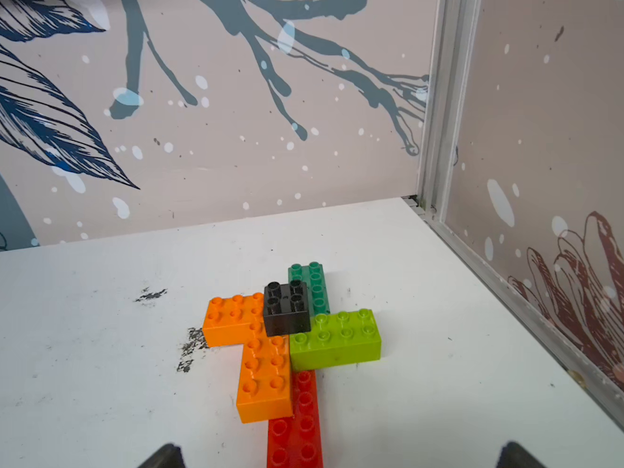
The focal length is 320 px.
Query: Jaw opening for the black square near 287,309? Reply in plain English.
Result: About 33 mm.
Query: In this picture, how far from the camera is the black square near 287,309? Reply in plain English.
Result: I'd estimate 224 mm.
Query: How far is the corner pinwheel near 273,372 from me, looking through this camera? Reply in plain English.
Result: Maybe 203 mm.
